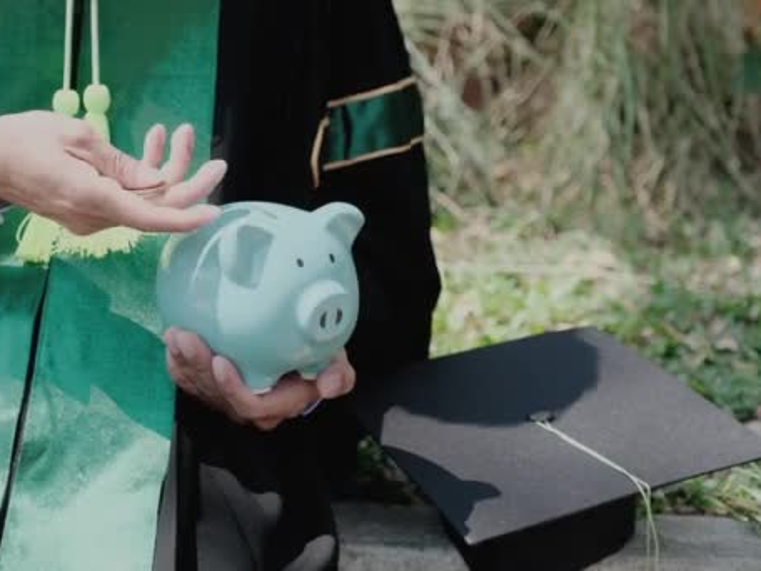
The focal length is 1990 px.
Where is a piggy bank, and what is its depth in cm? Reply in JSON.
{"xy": [266, 288], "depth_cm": 122.6}
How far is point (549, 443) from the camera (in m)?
1.450
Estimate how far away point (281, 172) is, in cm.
141.0
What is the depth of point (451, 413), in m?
1.483
